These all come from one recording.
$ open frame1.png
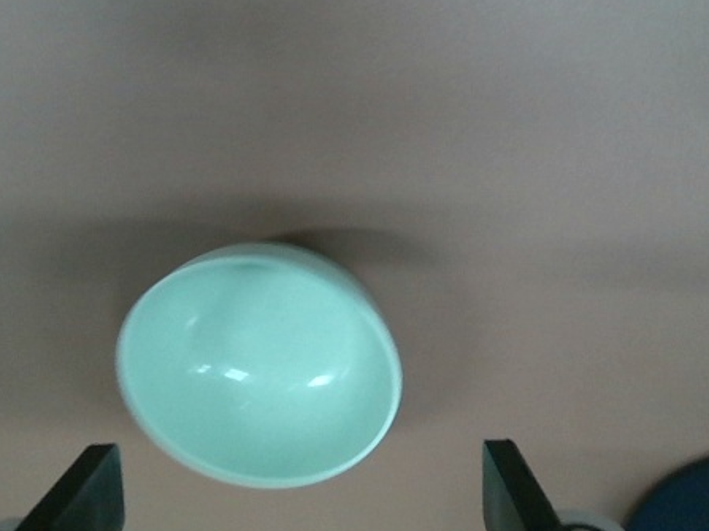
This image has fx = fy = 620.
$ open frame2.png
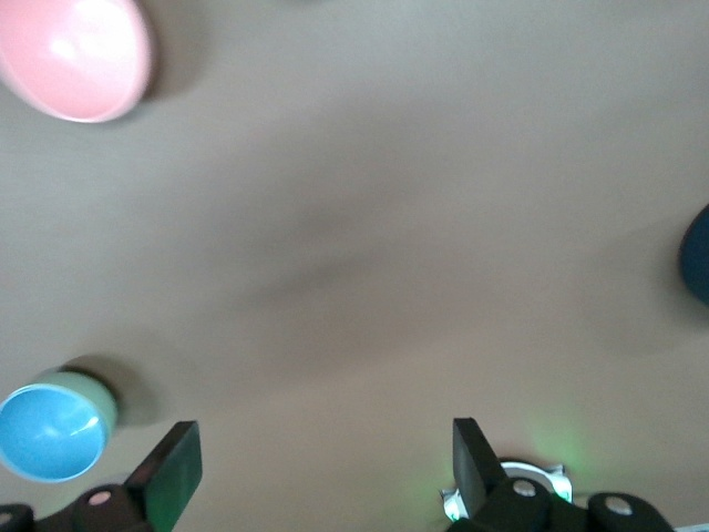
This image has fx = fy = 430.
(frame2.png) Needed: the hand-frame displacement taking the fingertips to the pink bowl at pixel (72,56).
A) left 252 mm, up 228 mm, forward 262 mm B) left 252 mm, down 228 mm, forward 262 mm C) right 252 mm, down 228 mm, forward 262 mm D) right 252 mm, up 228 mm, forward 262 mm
A) left 252 mm, up 228 mm, forward 262 mm
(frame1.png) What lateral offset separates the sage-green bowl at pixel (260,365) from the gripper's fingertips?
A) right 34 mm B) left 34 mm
B) left 34 mm
